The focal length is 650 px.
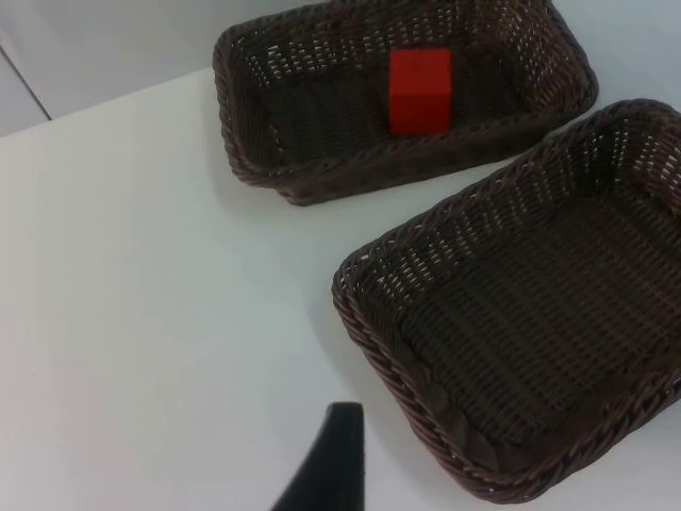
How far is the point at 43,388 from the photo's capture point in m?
0.498

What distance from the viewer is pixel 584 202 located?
1.691ft

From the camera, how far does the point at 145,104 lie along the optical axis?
65.0cm

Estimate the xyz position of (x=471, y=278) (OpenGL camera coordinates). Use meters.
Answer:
(0.096, -0.008, -0.490)

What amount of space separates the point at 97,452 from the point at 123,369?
63mm

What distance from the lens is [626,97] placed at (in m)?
0.585

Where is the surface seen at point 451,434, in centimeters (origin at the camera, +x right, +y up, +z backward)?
(6.3, -9.8, -38.5)

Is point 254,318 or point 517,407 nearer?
point 517,407

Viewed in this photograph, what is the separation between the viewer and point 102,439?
18.55 inches

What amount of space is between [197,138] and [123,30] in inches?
4.57

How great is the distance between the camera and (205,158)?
604 millimetres

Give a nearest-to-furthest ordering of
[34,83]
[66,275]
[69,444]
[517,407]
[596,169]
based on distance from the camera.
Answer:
[517,407], [69,444], [596,169], [66,275], [34,83]

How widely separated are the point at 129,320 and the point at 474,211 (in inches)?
11.08

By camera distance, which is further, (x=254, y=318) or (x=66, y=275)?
(x=66, y=275)

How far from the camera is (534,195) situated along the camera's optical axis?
1.624 feet

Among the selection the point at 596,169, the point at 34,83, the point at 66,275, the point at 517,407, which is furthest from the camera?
the point at 34,83

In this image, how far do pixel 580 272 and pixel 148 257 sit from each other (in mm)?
346

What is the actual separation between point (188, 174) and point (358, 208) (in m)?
0.163

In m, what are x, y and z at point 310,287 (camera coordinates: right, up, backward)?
(-0.027, -0.016, -0.518)

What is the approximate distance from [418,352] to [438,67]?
0.234 m

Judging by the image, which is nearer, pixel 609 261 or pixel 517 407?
pixel 517 407

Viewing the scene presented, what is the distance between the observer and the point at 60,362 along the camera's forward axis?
508 millimetres

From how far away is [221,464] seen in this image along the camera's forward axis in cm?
45.1
